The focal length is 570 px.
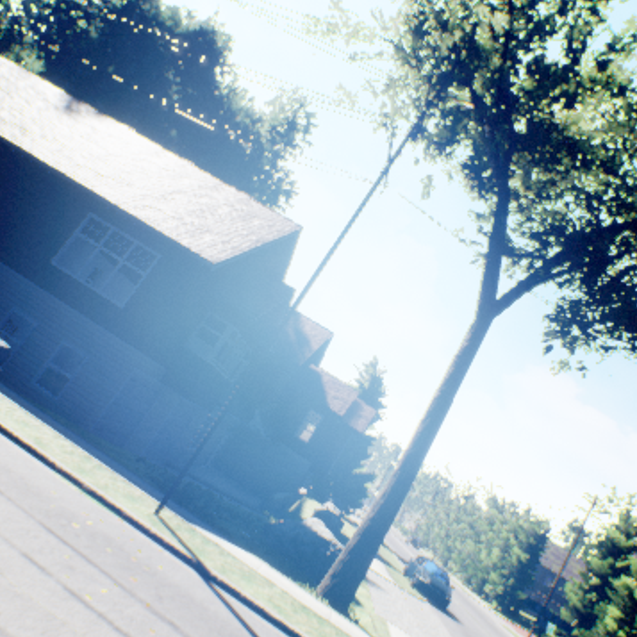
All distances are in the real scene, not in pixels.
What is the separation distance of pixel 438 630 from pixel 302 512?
22.3 m

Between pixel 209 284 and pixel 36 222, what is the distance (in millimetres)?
5817

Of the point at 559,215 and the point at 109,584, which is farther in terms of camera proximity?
the point at 559,215

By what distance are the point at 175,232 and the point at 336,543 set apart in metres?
10.7

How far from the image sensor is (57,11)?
4361cm

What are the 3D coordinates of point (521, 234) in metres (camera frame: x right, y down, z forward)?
(7.92, -3.25, 21.99)

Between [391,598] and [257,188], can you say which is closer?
[391,598]

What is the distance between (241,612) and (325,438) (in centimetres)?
2748

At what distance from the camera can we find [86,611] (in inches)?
233

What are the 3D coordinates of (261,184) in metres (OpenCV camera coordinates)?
(-4.56, -10.82, 46.58)

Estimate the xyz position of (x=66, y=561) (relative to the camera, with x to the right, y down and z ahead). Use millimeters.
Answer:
(-2960, 2867, 6792)

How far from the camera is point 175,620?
23.2 ft

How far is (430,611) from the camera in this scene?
2355 cm

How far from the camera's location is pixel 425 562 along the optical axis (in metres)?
28.6

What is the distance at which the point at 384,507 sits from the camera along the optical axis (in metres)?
13.8

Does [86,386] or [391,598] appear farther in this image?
[391,598]

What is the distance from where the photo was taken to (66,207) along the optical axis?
746 inches

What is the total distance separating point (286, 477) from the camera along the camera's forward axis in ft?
117

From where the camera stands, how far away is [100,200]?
1850 cm

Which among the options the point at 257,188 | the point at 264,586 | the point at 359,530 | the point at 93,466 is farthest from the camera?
the point at 257,188

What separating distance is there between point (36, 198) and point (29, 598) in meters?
16.4

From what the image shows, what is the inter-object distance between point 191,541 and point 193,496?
5104 mm

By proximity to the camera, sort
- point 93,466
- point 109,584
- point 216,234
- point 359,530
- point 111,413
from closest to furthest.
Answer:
1. point 109,584
2. point 93,466
3. point 359,530
4. point 111,413
5. point 216,234
